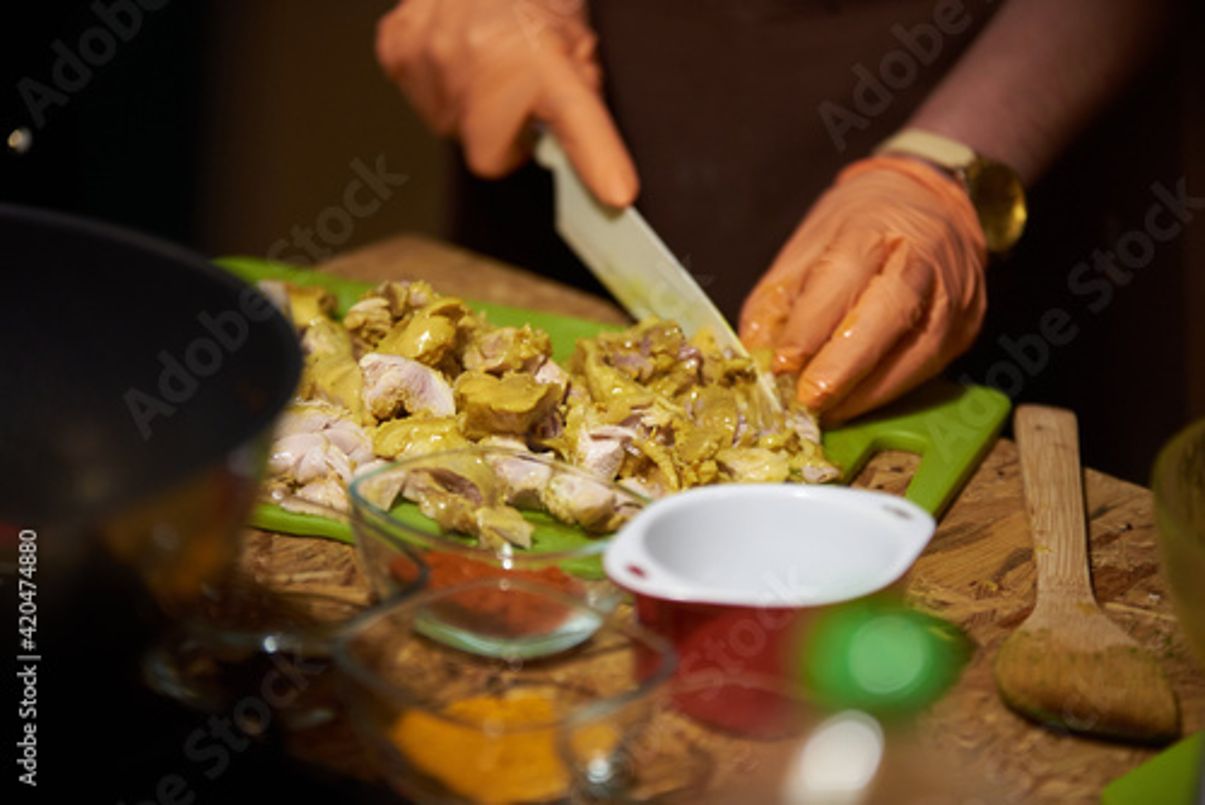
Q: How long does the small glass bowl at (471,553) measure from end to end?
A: 12.0 cm
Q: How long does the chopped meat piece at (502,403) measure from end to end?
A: 4.5 cm
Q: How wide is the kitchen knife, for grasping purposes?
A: 3.6 cm
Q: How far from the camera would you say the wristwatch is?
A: 110.8 cm
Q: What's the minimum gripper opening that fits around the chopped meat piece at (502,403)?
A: 2.4 cm
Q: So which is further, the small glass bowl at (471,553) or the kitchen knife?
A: the kitchen knife
